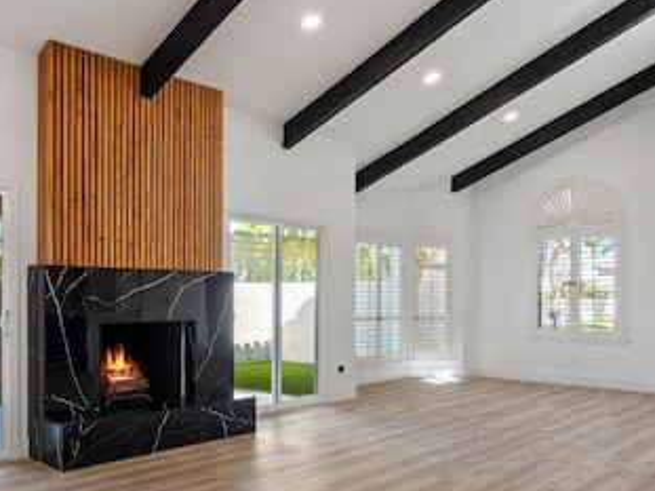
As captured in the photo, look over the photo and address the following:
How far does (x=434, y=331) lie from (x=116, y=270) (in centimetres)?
601

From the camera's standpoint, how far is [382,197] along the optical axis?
9476mm

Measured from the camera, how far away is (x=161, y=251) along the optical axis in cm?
547

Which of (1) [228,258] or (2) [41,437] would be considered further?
(1) [228,258]

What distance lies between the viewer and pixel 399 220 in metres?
9.74

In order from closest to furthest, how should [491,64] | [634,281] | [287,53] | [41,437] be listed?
[41,437] → [287,53] → [491,64] → [634,281]

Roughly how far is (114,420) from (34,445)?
692 mm

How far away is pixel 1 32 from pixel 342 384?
5.11 metres

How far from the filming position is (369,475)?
13.8 feet

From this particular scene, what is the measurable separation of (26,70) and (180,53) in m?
1.24

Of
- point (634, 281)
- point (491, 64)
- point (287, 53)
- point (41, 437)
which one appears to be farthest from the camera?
point (634, 281)

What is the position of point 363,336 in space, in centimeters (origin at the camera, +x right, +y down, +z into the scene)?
(50, 136, 891)

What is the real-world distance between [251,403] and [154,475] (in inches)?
60.0

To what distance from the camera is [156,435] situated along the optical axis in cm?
481

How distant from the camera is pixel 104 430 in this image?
4.44 m

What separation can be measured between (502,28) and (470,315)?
4931 mm

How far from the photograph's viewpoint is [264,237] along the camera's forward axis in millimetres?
6740

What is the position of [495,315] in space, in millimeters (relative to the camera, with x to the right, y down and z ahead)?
(2636, 1140, 9782)

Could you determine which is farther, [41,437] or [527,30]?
[527,30]

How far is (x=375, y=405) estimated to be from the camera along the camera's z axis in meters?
7.01

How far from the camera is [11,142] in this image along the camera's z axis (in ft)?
15.6

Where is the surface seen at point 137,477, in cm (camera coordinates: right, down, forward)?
(-135, 165, 408)
